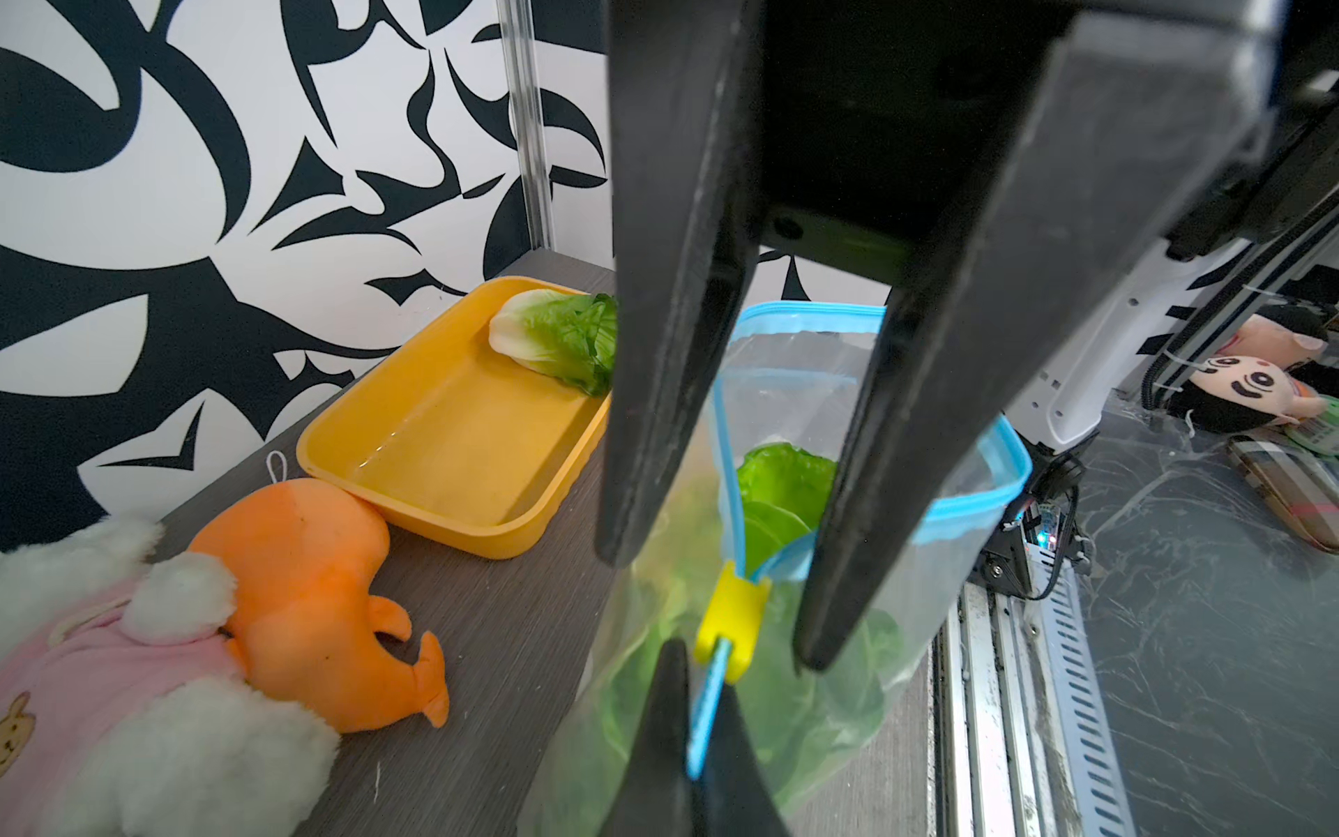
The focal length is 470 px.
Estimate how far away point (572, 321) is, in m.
0.527
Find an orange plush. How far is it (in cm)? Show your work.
Location: (300, 538)
Edge pixels: (264, 487), (372, 729)
Size in the image = √((372 - 264)² + (729 - 487)²) = 265 px
Real size ≈ 18.6 cm
Distance from the camera = focal length × real size / size in the image = 470 × 18.6 / 265 = 33.0 cm
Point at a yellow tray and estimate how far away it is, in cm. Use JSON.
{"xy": [457, 437], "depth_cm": 53.0}
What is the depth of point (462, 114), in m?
0.665
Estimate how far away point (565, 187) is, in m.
0.829
